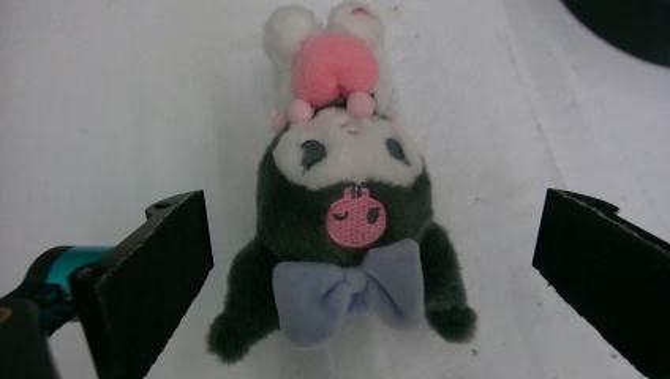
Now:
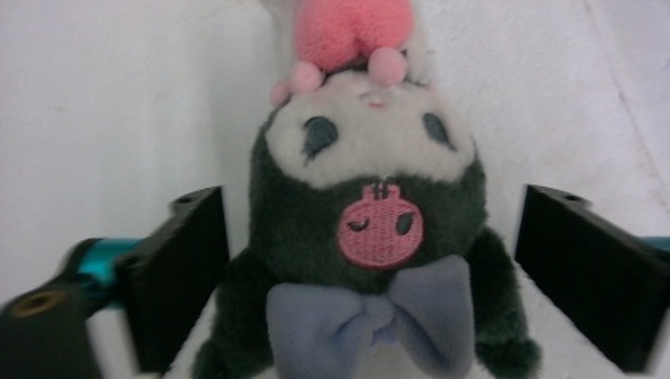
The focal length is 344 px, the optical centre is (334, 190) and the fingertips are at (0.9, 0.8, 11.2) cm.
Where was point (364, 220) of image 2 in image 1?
[344, 213]
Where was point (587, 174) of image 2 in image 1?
[514, 186]
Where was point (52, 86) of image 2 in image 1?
[76, 111]
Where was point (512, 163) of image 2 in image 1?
[458, 177]
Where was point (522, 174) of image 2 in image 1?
[466, 186]
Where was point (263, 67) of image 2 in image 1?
[260, 98]
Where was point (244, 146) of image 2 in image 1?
[244, 163]
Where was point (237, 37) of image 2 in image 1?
[238, 74]
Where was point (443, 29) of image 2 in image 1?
[404, 72]
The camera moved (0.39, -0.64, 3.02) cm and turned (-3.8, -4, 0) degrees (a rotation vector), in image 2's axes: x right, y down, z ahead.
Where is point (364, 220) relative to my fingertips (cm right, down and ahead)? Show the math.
Same point in image 1: (344, 213)
Lens distortion: small
Corrected for the turn = (344, 213) rotated by (3.8, 4, 0) degrees = (368, 190)
Disparity in y = 190 − 220 = -30 px
Pixels from centre = 190 − 190 = 0 px
Depth = (focal length × move down − pixels from centre × move ahead) / disparity = (344 × (-0.64) − 0 × 3.02) / (-30) = (-220.16 − 0) / (-30) = -220.16 / (-30) = 7.3 cm
Right of the camera = (x − centre x) × depth / focal length = (364 − 334) × 7.3 / 344 = 0.6 cm
Down from the camera = (y − centre y) × depth / focal length = (220 − 190) × 7.3 / 344 = 0.6 cm
Offset = (right, down, depth) − fingertips = (0.6, 0.6, 7.3) − (0.9, 0.8, 11.2) = (-0.3, -0.2, -3.9) cm
Is that point where the fingertips would close? maybe
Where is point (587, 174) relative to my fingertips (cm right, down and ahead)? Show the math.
Same point in image 1: (514, 186)
Lens distortion: small
Corrected for the turn = (514, 186) rotated by (3.8, 4, 0) degrees = (546, 162)
Disparity in x = 546 − 587 = -41 px
Pixels from centre = 546 − 334 = 212 px
Depth = (focal length × move right − pixels from centre × move ahead) / disparity = (344 × 0.39 − 212 × 3.02) / (-41) = (134.16 − 640.24) / (-41) = -506.08 / (-41) = 12.3 cm
Right of the camera = (x − centre x) × depth / focal length = (587 − 334) × 12.3 / 344 = 9.0 cm
Down from the camera = (y − centre y) × depth / focal length = (174 − 190) × 12.3 / 344 = -0.6 cm
Offset = (right, down, depth) − fingertips = (9.0, -0.6, 12.3) − (0.9, 0.8, 11.2) = (8.1, -1.4, 1.1) cm
Is that point where the fingertips would close? no
